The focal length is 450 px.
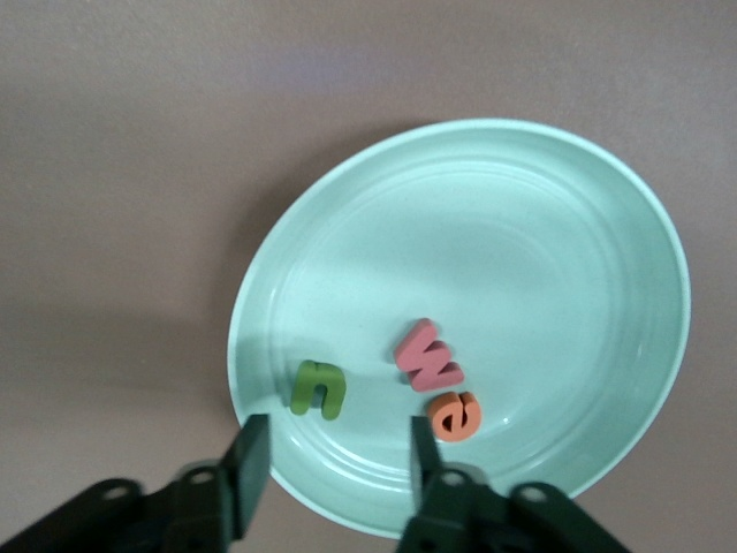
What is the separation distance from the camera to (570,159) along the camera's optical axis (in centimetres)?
17.0

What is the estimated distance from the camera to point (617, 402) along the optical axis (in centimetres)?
21.6

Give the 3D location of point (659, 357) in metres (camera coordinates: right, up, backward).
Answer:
(0.132, -0.036, -0.203)

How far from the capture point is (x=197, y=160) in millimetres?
174

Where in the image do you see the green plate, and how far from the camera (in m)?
(540,207), 0.188 m

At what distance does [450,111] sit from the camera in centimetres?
17.9

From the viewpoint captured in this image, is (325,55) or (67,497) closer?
(325,55)

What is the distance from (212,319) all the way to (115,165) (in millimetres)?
73

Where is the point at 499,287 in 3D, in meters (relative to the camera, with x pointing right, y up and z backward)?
(0.058, -0.004, -0.202)

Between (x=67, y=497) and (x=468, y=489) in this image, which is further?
(x=67, y=497)

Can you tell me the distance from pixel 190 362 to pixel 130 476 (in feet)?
0.240

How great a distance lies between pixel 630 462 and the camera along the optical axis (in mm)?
255

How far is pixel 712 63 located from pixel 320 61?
162mm

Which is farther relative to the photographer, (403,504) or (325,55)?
(403,504)

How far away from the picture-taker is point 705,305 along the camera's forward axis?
0.224m

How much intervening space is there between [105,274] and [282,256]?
0.079 m

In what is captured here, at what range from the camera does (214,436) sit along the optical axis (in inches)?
8.58

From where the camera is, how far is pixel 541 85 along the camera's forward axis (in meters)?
0.180
